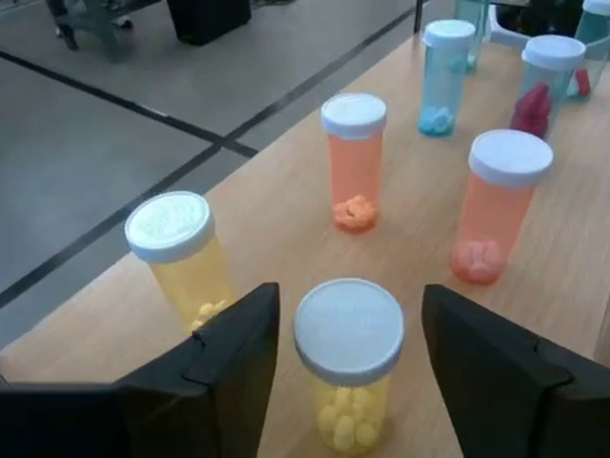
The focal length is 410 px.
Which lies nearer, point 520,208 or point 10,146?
point 520,208

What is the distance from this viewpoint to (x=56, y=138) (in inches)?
89.28

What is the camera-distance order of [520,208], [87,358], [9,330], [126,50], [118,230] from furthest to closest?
[126,50], [118,230], [9,330], [87,358], [520,208]

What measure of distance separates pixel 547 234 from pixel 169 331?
0.566 ft

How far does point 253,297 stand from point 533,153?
0.343ft

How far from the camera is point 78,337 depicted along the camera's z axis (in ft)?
0.560

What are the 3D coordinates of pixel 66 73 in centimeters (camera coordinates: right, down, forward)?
(-162.9, -106.5, 287.0)

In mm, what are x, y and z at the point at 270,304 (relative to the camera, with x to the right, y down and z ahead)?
(-8, 17, 91)

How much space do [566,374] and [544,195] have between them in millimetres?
171

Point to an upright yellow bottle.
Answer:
(348, 363)

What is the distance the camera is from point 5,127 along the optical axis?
2391 millimetres

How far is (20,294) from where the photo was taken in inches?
59.42

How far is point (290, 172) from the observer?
0.238 meters

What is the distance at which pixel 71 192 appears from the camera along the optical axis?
1913 mm

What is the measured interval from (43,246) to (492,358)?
193.2cm

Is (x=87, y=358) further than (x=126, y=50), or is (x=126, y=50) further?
(x=126, y=50)

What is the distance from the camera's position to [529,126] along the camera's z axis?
21.4 centimetres

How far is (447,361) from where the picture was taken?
89 millimetres
